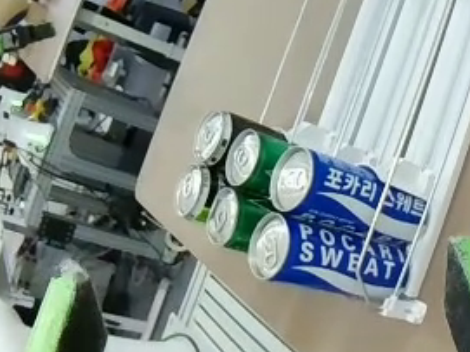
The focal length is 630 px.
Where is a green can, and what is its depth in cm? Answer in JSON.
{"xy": [255, 153], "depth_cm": 52.9}
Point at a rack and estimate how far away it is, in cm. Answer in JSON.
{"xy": [394, 92], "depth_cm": 62.2}
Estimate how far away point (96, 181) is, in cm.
271.4
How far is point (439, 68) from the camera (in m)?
0.58
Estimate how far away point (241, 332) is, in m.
0.96
